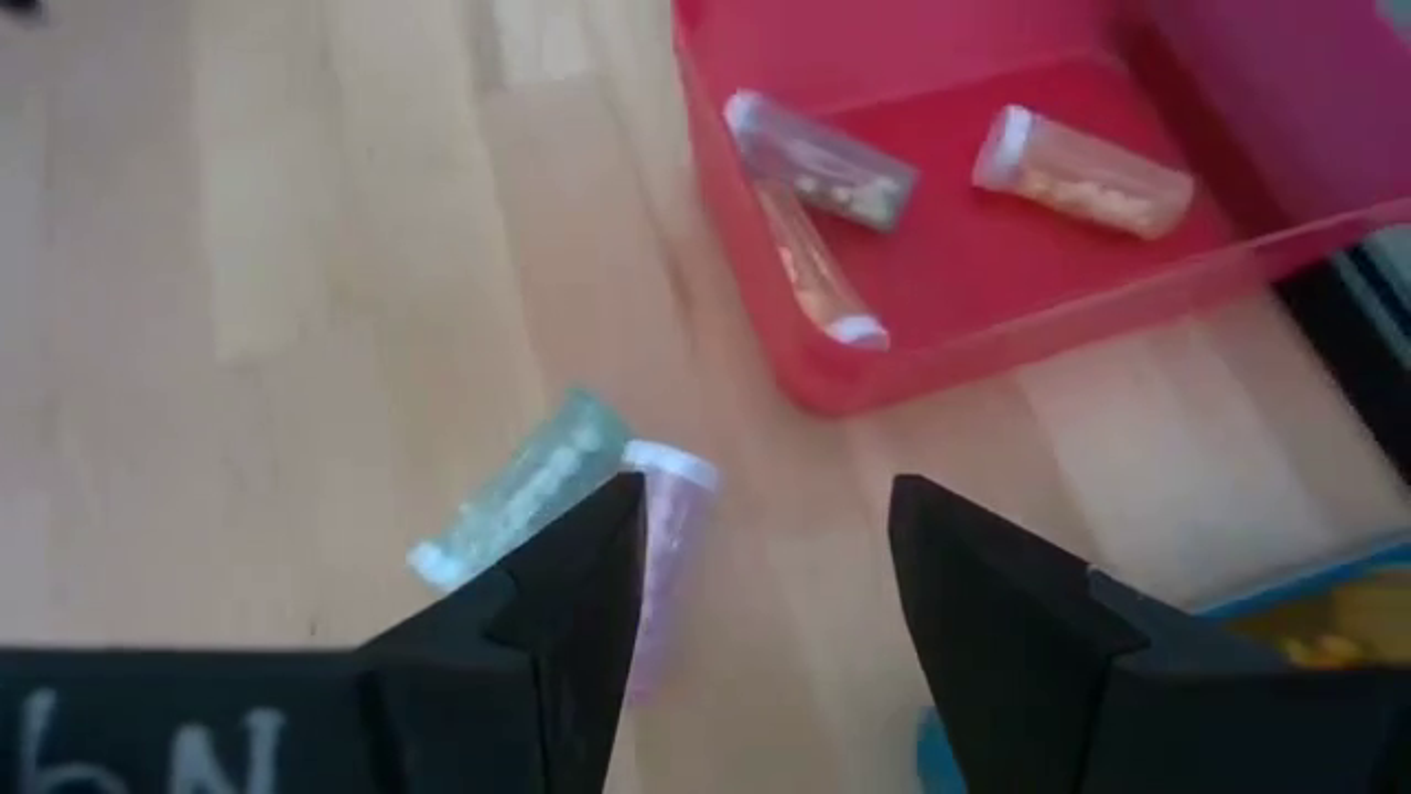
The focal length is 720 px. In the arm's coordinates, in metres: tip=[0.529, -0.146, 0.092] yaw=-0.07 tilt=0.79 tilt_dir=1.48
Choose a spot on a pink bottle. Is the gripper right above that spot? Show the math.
Pink bottle: pixel (664, 554)
Where the gripper would land: (737, 610)
Offset right in the image: about -0.020 m
Offset up in the image: about 0.012 m
Image right, in the arm's axes = (cos(yaw), sin(yaw)) = (cos(-0.07), sin(-0.07)) = (0.998, -0.070)
Image up, in the arm's axes = (-sin(yaw), cos(yaw)) = (0.070, 0.998)
Move = offset right * image right + offset up * image up = -0.020 * (0.998, -0.070) + 0.012 * (0.070, 0.998) = (-0.019, 0.013) m
New position = tip + move = (0.529, -0.146) + (-0.019, 0.013) = (0.510, -0.133) m
Distance to move = sqrt((-0.019)^2 + 0.013^2) = 0.023 m
Lined up (within 0.02 m)? 0.023 >= 0.02, so no
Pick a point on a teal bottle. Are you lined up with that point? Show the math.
Teal bottle: pixel (519, 490)
Where the gripper would land: (737, 610)
Offset right in the image: about -0.058 m
Offset up in the image: about 0.027 m
Image right, in the arm's axes = (cos(yaw), sin(yaw)) = (cos(-0.07), sin(-0.07)) = (0.998, -0.070)
Image up, in the arm's axes = (-sin(yaw), cos(yaw)) = (0.070, 0.998)
Move = offset right * image right + offset up * image up = -0.058 * (0.998, -0.070) + 0.027 * (0.070, 0.998) = (-0.056, 0.031) m
New position = tip + move = (0.529, -0.146) + (-0.056, 0.031) = (0.473, -0.115) m
Distance to move = sqrt((-0.056)^2 + 0.031^2) = 0.064 m
Lined up (within 0.02 m)? 0.064 >= 0.02, so no
